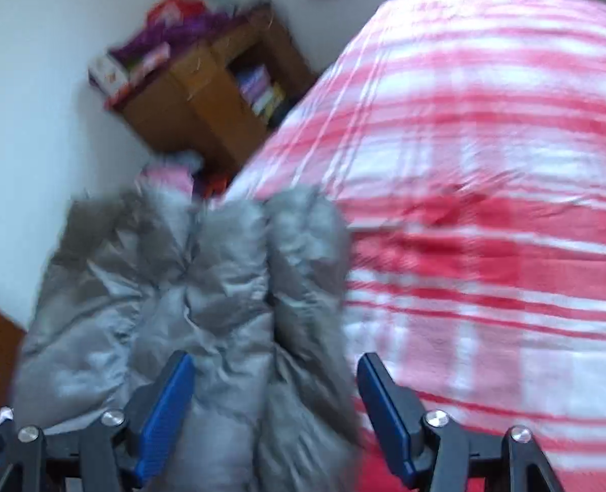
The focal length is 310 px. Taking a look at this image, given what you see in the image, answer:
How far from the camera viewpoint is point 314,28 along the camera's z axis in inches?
69.08

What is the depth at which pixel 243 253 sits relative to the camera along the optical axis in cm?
17.2

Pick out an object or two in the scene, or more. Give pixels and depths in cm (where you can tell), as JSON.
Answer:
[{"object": "jacket", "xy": [201, 297]}, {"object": "plaid blanket", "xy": [510, 236], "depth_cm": 16.2}]

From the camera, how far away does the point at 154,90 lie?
3.902ft

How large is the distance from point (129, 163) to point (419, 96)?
5.348 ft

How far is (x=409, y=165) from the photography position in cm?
23.8

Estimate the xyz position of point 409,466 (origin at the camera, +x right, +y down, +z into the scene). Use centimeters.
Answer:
(2.9, 5.5, 6.1)

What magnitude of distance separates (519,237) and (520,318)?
0.054m

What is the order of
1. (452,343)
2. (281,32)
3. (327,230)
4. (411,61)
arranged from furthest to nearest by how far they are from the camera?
(281,32)
(411,61)
(327,230)
(452,343)

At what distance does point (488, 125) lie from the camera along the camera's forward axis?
228 millimetres

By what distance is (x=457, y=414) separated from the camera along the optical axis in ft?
0.390

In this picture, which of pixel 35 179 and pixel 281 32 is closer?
pixel 35 179

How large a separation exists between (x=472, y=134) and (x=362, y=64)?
11.63 inches

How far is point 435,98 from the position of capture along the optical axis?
284mm

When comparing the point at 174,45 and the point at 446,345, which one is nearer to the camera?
the point at 446,345

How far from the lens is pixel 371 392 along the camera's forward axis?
94mm

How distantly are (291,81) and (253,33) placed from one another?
16.81 inches

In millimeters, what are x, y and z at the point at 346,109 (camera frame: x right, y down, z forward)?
(55, -166, 349)
